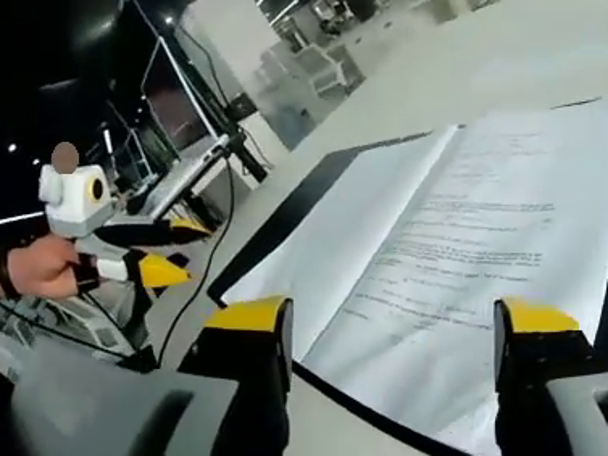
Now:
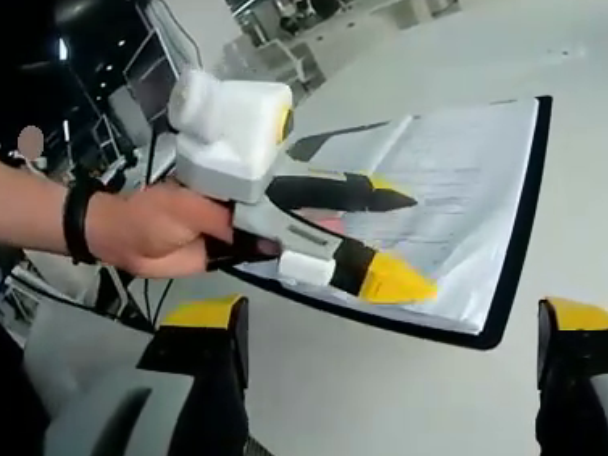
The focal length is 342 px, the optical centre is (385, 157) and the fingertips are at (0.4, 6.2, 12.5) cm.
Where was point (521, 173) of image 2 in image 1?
out of view
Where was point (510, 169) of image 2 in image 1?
[600, 185]
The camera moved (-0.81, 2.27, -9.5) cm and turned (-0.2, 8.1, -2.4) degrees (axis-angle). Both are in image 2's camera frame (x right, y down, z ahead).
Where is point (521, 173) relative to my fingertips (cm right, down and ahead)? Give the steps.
Same point in image 1: out of view, so can't triangulate
Depth ~ 29.5 cm
Right of the camera ~ 12.5 cm
Down from the camera ~ 1.5 cm
Offset = (right, down, depth) - fingertips = (12.5, 1.5, 29.5) - (0.4, 6.2, 12.5) = (12.1, -4.7, 17.0) cm
Would closing now pinch that exact spot? no
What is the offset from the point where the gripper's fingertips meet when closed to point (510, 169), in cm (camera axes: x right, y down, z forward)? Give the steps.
Same point in image 1: (600, 185)
Lens distortion: too large to triangulate
Depth ~ 30.6 cm
Right of the camera ~ 11.8 cm
Down from the camera ~ 1.2 cm
Offset = (right, down, depth) - fingertips = (11.8, 1.2, 30.6) - (0.4, 6.2, 12.5) = (11.4, -5.0, 18.1) cm
Would closing now pinch that exact spot? no
